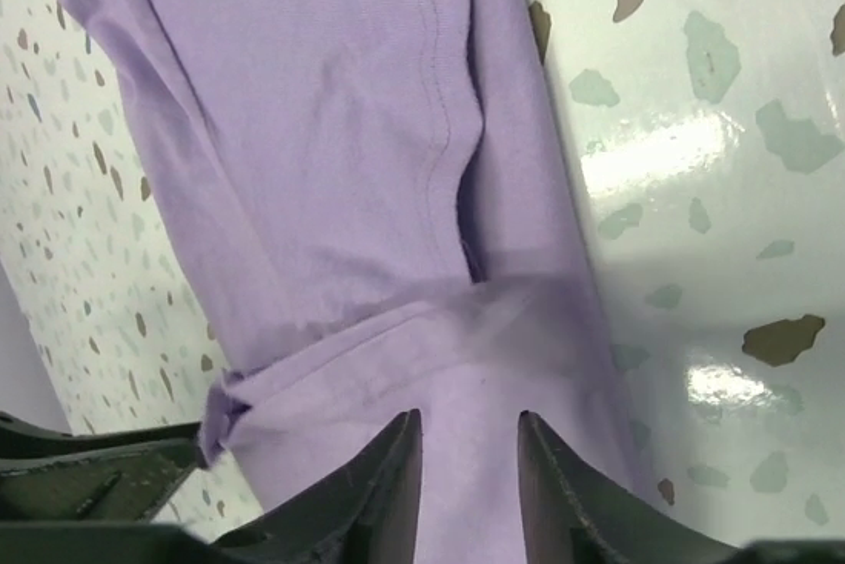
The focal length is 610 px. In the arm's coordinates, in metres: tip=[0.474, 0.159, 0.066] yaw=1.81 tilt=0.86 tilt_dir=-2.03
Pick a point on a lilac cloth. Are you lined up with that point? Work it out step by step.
Lilac cloth: pixel (312, 114)
Where the gripper would land if lowered straight down: (570, 372)
Error right in the picture ≈ -0.116 m
Error up in the picture ≈ 0.073 m
Picture right, in the arm's axes = (cos(yaw), sin(yaw)) = (cos(1.81), sin(1.81)) = (-0.237, 0.972)
Picture up, in the arm's axes = (-sin(yaw), cos(yaw)) = (-0.972, -0.237)
Move = error right * picture right + error up * picture up = -0.116 * (-0.237, 0.972) + 0.073 * (-0.972, -0.237) = (-0.043, -0.130) m
New position = tip + move = (0.474, 0.159) + (-0.043, -0.130) = (0.431, 0.029) m
Length of the move = sqrt((-0.043)^2 + (-0.130)^2) = 0.137 m
Lined up (within 0.02 m)? 0.137 >= 0.02, so no
